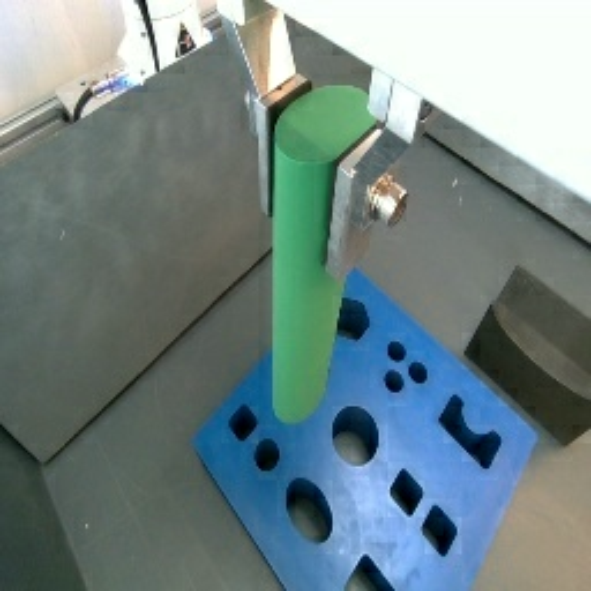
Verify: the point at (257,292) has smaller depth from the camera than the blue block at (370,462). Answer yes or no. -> No
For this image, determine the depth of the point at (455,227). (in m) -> 0.516 m from the camera.
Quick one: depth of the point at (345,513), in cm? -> Close to 30.5 cm.
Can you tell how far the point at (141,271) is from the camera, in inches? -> It's about 16.1 in away.
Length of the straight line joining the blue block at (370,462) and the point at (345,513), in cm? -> The distance is about 4.1 cm.
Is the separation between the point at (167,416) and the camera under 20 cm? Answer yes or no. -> No
